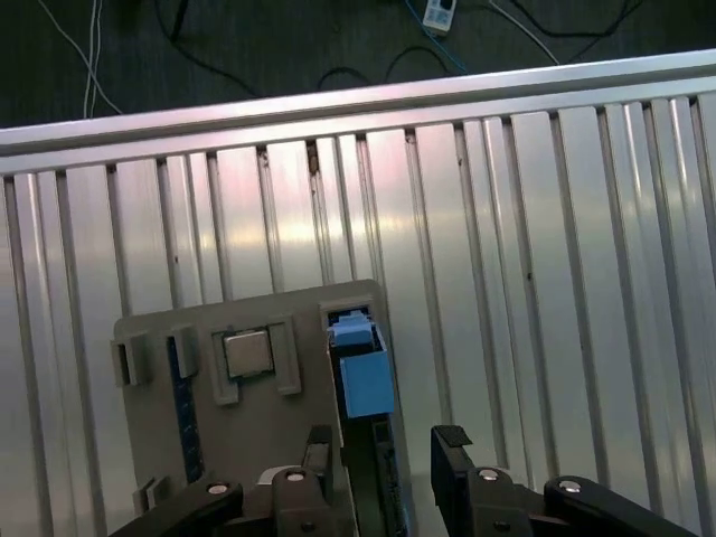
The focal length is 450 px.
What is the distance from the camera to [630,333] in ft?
1.185

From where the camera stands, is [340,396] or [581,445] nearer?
[340,396]

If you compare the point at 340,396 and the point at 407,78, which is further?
the point at 407,78

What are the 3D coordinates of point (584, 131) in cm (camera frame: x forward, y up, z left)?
(36.2, 11.7, -18.9)

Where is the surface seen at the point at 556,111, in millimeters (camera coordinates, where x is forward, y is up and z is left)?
(364, 134, -166)

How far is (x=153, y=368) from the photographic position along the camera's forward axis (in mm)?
337

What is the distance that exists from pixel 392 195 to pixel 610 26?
130.1 cm

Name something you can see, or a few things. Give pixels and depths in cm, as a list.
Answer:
- square chip (248,354): 33.2 cm

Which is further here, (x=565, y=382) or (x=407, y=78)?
(x=407, y=78)

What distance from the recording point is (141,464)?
33.6 centimetres

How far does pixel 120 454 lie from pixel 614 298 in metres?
0.413

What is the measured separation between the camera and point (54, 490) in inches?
13.41

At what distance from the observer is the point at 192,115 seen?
13.89 inches

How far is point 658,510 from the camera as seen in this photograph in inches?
13.93

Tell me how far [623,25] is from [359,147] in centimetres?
131.6

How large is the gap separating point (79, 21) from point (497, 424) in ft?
4.749

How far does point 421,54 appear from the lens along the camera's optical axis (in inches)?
48.06

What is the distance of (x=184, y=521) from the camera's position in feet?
0.316
